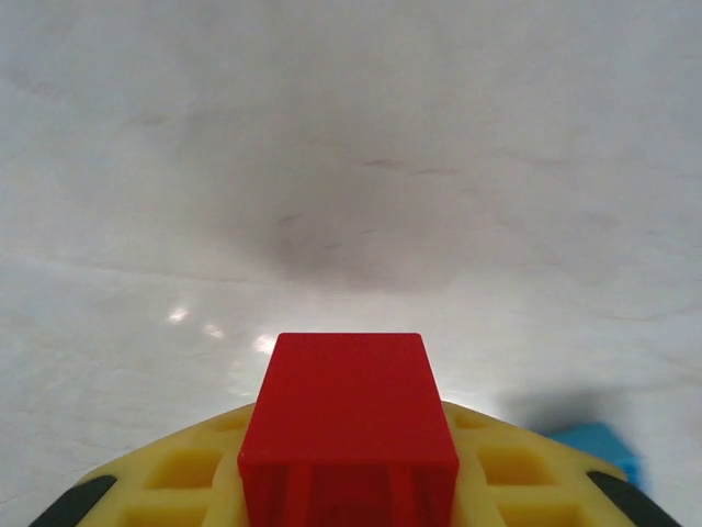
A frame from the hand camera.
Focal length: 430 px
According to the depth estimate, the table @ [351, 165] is 5 inches from the camera.
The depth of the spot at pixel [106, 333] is 6 inches.
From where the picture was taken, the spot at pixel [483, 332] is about 6 inches away.
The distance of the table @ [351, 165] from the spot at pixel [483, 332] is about 3 inches.
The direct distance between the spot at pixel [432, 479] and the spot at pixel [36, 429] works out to 7 inches.
